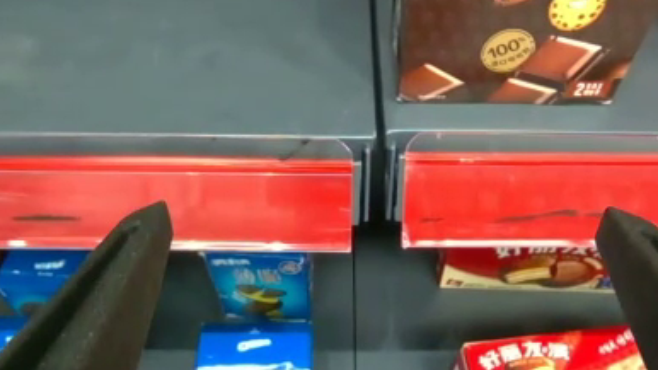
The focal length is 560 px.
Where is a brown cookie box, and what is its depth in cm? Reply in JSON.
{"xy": [462, 17], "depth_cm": 19.6}
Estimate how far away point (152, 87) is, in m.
0.239
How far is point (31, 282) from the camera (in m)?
0.547
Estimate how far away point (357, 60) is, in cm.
24.9
